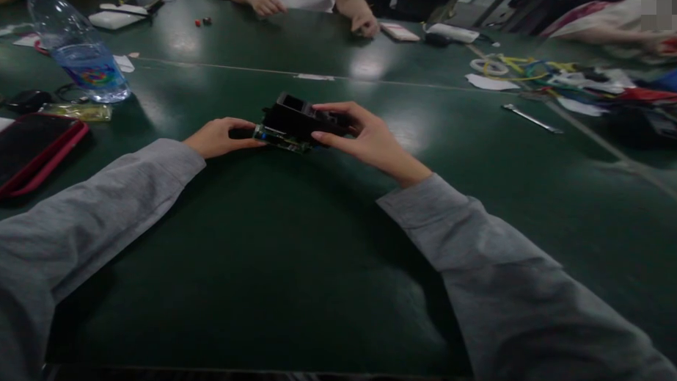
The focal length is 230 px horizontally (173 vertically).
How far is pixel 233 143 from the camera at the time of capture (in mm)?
277

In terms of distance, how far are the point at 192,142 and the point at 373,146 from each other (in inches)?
8.61

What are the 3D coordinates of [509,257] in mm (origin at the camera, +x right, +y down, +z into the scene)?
(135, 70, 259)

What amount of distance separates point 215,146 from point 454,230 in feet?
0.938

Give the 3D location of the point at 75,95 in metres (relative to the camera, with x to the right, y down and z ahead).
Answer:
(-0.479, -0.226, 0.271)

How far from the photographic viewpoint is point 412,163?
0.278 metres

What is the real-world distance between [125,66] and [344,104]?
0.500 meters

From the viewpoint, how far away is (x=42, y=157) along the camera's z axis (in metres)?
0.187

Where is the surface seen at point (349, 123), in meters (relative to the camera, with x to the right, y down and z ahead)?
(0.014, -0.115, 0.298)

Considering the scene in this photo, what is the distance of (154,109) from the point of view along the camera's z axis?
301.6cm

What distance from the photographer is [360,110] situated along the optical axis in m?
0.273

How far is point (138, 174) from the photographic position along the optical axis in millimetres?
195

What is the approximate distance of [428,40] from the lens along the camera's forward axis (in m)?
0.789

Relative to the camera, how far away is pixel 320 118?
26.6 cm

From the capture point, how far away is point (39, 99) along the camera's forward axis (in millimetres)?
222
